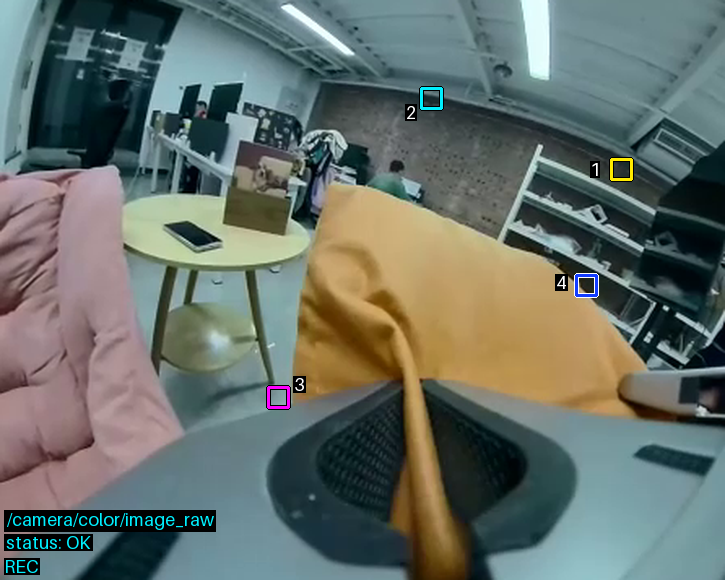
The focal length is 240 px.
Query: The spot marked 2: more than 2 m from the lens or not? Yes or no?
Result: Yes
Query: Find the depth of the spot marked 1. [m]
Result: 1.83 m
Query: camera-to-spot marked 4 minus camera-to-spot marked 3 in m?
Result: 1.13 m
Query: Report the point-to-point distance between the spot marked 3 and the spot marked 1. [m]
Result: 4.18 m
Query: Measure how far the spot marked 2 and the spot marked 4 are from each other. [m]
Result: 3.51 m
